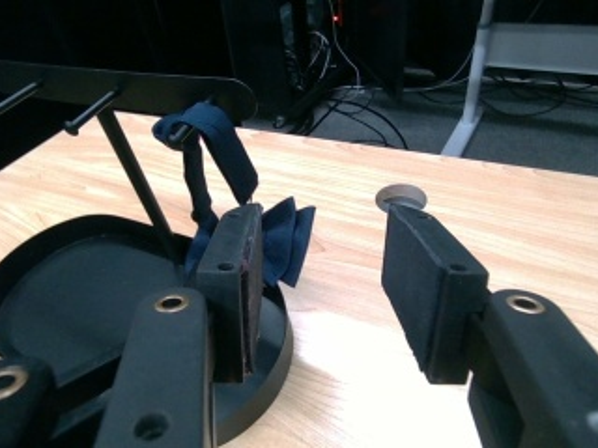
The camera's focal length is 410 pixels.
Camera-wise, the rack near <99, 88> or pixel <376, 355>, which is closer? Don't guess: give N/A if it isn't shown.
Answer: The rack near <99, 88>.
